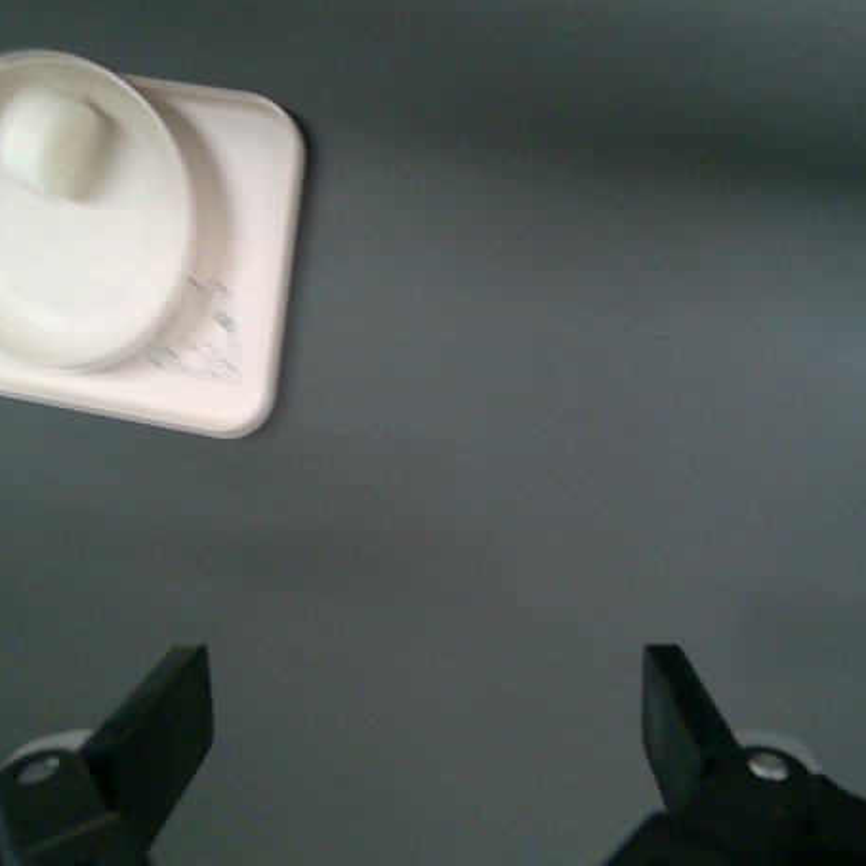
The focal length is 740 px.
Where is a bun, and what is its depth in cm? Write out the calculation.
Location: (56, 145)
Edges: (34, 188), (70, 96)
Apparent span = sqrt((70 - 34)**2 + (188 - 96)**2) = 99 px
True span ~ 6.6 cm
Distance = focal length * true span / apparent span = 740 * 6.6 / 99 = 49.3 cm
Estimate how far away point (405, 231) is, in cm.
47.9
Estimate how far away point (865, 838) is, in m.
0.097
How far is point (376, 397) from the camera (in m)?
0.495
